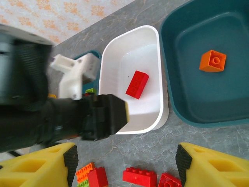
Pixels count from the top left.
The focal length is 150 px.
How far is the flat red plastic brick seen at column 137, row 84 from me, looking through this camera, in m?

0.366 m

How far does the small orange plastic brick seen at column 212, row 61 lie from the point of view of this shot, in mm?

282 mm

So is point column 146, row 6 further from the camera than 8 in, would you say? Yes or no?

yes

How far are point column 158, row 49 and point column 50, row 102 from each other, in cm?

22.6 cm

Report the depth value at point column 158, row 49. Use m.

0.309 m

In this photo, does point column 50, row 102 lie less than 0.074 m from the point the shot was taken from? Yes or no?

no

